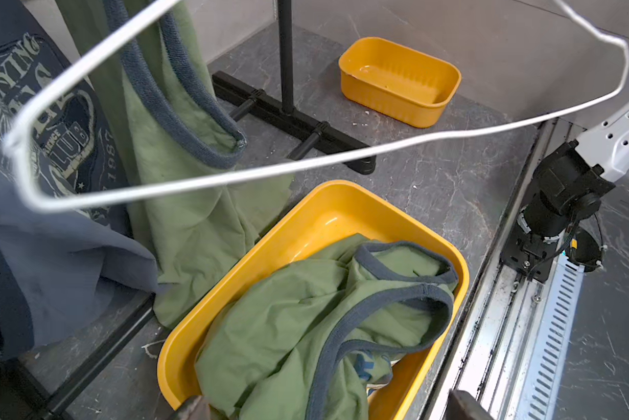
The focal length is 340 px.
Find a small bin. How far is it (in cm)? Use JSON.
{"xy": [394, 78], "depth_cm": 80.0}
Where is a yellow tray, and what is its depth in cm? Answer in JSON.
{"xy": [340, 211], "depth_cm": 54.7}
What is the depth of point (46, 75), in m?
0.343
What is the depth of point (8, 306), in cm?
19.3
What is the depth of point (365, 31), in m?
0.887
